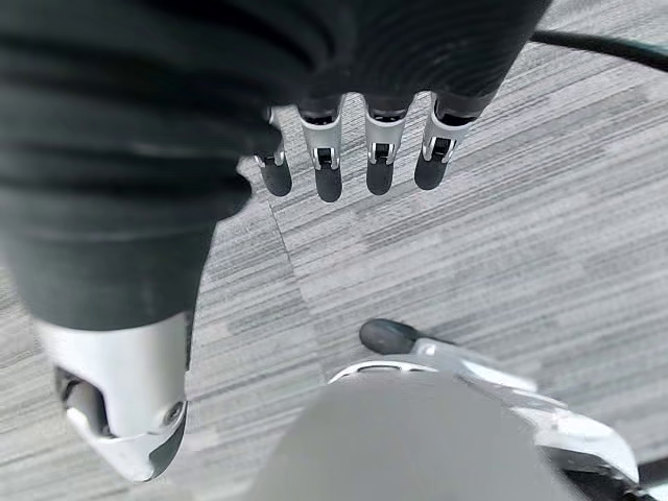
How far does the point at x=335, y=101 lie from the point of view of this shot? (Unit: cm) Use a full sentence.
The camera is separated from the point at x=335, y=101 by 11.2 centimeters.
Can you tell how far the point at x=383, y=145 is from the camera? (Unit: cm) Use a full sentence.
Measured from the camera, the point at x=383, y=145 is 14.8 centimeters away.
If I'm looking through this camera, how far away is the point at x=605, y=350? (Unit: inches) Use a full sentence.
The range from the camera to the point at x=605, y=350 is 20.8 inches.
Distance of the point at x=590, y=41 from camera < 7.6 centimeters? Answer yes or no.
no
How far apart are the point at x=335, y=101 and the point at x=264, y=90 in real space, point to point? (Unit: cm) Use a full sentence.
In the real scene, the point at x=335, y=101 and the point at x=264, y=90 are separated by 5.9 centimeters, point to point.
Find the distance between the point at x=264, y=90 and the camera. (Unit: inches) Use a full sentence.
Relative to the camera, the point at x=264, y=90 sits at a depth of 2.4 inches.
